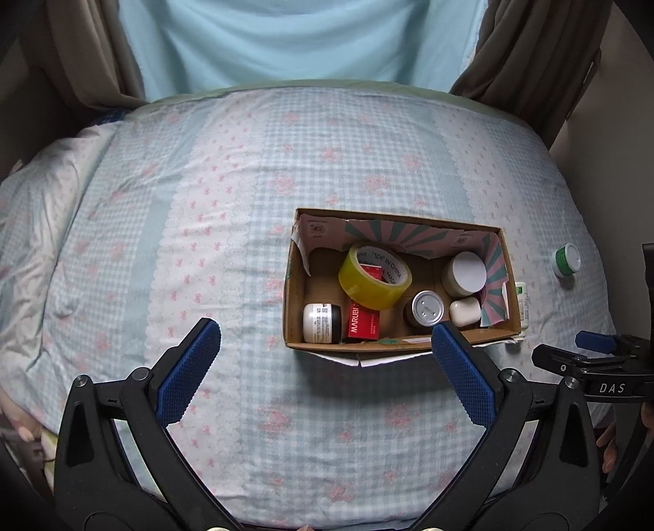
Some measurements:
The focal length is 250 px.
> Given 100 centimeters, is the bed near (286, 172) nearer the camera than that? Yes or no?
Yes
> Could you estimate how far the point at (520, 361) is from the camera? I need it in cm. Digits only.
32.2
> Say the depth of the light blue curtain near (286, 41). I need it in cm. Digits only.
65.6
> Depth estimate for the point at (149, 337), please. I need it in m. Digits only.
0.327
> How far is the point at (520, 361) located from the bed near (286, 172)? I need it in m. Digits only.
0.575
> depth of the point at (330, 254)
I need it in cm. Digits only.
39.5
